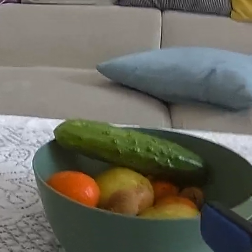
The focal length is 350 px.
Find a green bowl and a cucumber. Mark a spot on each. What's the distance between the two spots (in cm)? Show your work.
Green bowl: at (141, 244), depth ≈ 22.5 cm
Cucumber: at (127, 149), depth ≈ 32.5 cm
Difference in the image plane ≈ 5.7 cm
Depth difference = 32.5 - 22.5 = 10.0 cm
Total distance = sqrt(difference in the image plane^2 + depth difference^2) = sqrt(5.7^2 + 10.0^2) = 11.5 cm
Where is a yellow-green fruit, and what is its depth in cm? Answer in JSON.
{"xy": [123, 186], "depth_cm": 30.2}
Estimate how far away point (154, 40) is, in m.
1.366
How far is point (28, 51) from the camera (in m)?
1.420
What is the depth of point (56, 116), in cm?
74.7
